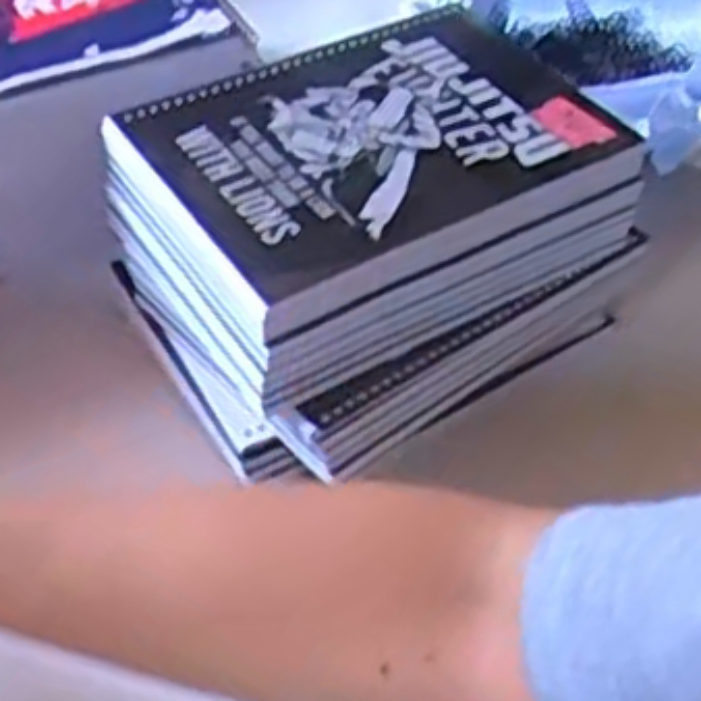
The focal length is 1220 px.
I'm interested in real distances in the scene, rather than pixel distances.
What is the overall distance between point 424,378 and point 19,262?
22.6cm

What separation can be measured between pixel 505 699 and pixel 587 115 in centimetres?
30.0

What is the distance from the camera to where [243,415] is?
532 mm

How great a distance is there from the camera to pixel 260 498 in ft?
1.19

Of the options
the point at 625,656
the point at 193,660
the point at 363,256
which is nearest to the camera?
the point at 625,656

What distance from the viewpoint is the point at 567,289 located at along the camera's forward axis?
561 mm

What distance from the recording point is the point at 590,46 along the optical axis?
765 mm

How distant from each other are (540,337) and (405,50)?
153 millimetres

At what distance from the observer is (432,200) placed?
20.31 inches

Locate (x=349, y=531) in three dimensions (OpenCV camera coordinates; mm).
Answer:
(0, 52, 354)

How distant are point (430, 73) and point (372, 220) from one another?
0.11 m

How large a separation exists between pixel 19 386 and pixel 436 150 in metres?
0.26

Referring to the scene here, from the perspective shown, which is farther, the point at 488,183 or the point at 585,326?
the point at 585,326

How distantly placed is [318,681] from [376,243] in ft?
0.65

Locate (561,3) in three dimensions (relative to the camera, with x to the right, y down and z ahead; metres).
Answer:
(0.139, -0.229, 0.795)

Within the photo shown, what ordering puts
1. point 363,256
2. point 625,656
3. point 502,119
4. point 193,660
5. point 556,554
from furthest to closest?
point 502,119, point 363,256, point 193,660, point 556,554, point 625,656

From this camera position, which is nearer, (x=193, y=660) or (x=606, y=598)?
(x=606, y=598)

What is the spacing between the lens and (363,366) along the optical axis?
504mm

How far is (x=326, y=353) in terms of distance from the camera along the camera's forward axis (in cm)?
49.5

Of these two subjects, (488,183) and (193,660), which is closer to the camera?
(193,660)

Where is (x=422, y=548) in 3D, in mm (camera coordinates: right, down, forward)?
(20, 56, 347)

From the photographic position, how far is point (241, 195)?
51.7 cm

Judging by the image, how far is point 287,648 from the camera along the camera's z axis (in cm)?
35.9
